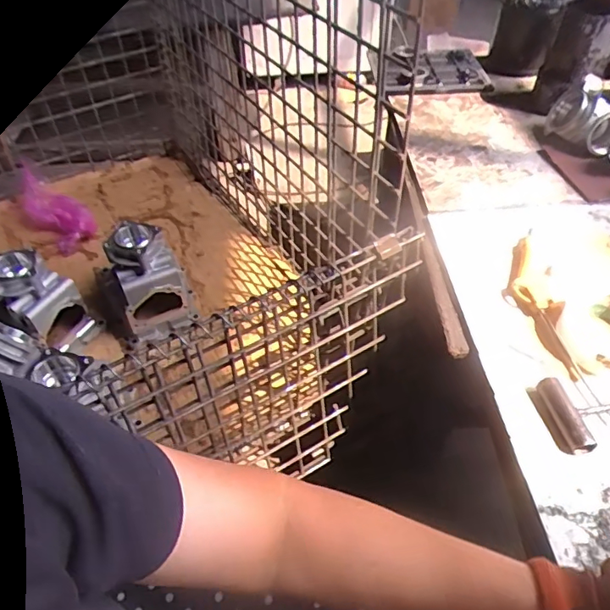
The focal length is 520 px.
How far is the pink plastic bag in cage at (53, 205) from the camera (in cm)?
122.2
